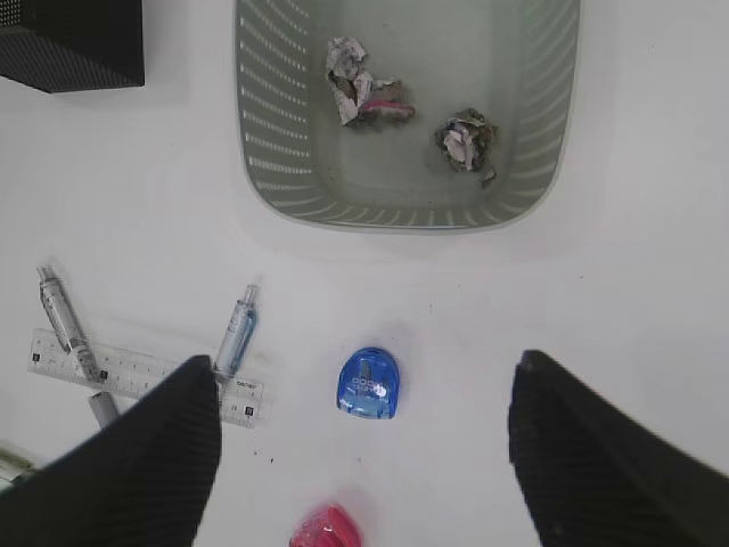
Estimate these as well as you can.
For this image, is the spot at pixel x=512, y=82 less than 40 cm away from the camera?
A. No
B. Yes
B
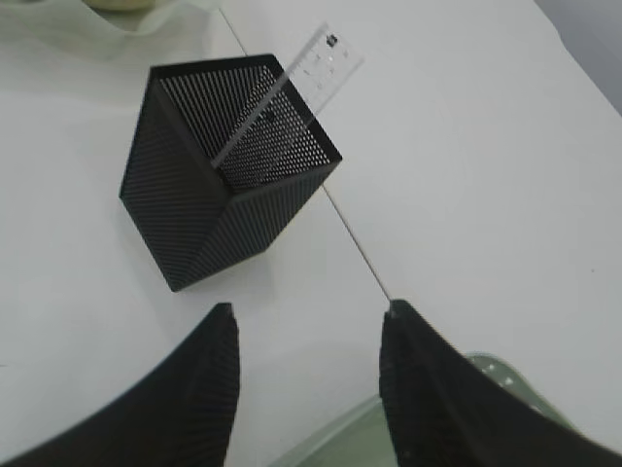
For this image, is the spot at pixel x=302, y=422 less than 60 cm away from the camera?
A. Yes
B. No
A
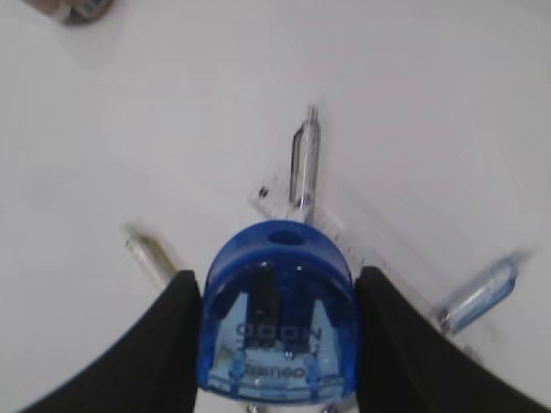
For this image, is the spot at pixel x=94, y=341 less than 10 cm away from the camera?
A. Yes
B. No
B
